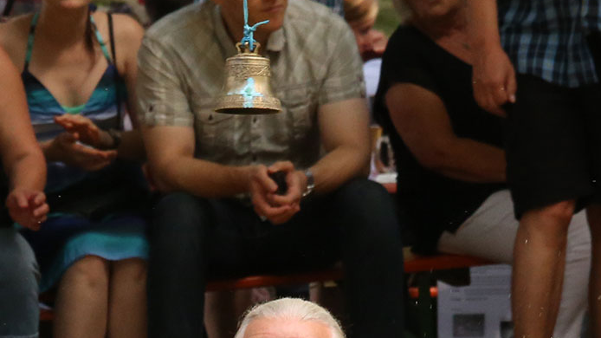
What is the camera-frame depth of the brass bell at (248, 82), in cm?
1867.2
